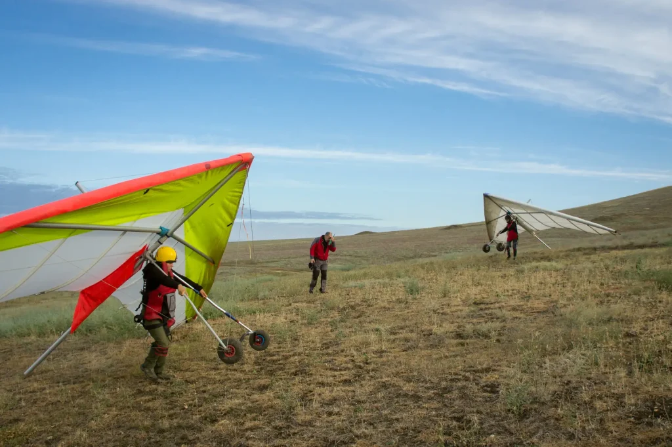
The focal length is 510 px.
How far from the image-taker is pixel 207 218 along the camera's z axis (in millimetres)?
10031

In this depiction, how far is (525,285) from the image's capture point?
1362 centimetres

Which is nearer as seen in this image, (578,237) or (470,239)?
(578,237)

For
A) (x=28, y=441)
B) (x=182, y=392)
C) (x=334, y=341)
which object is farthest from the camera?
(x=334, y=341)

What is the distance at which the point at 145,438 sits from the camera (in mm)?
6113

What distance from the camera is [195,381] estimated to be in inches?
316

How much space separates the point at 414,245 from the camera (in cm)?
4375

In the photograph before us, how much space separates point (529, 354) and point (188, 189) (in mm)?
5770

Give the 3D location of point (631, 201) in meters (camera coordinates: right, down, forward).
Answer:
(32.48, -2.38, 56.47)

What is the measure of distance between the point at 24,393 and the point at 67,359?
1.98m

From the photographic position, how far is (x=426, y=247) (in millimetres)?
40438

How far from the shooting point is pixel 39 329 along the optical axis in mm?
13070

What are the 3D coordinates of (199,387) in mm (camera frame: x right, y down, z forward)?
(-2057, 2467, 7727)

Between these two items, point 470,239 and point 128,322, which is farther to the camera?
point 470,239

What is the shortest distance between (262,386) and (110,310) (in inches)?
363

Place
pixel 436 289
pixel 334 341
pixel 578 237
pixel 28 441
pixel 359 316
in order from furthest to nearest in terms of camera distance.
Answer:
pixel 578 237 → pixel 436 289 → pixel 359 316 → pixel 334 341 → pixel 28 441

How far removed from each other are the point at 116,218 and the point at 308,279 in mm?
14168

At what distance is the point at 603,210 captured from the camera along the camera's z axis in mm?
52656

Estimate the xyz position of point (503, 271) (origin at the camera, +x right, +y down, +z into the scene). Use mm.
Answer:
(5702, 1636, 17547)

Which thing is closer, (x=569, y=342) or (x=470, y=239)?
(x=569, y=342)

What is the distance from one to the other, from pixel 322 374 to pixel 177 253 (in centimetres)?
414

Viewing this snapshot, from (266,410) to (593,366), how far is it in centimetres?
429

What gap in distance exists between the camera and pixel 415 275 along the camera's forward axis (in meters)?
18.7
